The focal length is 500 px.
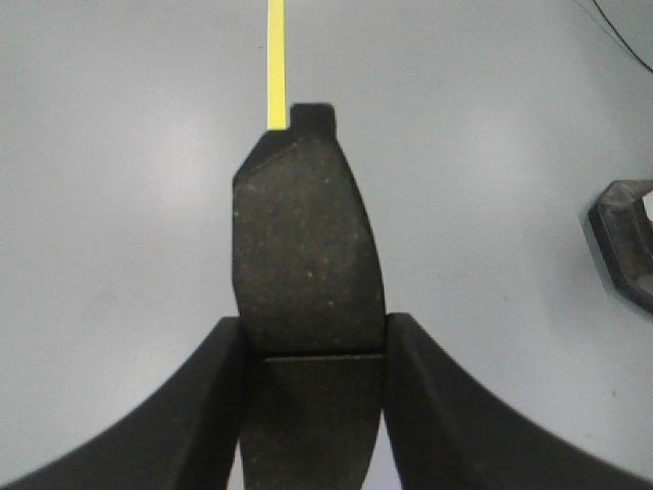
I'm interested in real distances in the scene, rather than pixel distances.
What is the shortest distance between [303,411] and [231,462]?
20mm

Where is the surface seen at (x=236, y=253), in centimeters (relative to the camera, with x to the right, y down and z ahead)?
(-1.7, 0.6, 11.1)

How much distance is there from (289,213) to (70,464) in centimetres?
6.4

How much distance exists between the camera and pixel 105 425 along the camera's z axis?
1135 mm

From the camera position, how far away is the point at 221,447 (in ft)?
0.300

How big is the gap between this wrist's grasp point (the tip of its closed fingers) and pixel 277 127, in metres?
0.055

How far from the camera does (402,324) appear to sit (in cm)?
10.7

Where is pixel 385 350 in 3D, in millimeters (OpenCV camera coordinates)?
(15, 27, 110)

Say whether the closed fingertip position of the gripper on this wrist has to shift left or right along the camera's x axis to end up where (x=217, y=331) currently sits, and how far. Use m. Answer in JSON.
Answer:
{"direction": "left", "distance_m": 0.021}

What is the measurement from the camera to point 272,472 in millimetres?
121

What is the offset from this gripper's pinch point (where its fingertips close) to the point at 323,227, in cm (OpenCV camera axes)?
(0.2, -3.0, -0.9)

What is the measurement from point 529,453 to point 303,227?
62 mm

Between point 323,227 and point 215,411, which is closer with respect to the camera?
point 215,411

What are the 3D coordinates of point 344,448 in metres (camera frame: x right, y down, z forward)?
(0.007, 0.053, 0.120)

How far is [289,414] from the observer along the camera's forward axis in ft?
0.342

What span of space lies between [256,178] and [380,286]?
3.6cm

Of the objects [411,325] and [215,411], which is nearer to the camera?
[215,411]

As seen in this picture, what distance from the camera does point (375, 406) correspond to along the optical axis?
0.376 feet

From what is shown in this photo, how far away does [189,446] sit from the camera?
0.069 metres

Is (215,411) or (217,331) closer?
(215,411)

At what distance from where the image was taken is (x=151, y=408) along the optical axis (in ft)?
0.262

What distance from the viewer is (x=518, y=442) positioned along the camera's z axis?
0.221ft

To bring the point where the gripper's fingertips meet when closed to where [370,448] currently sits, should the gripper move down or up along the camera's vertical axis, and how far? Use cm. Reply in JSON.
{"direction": "down", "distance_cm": 2.3}

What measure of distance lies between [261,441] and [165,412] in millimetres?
45
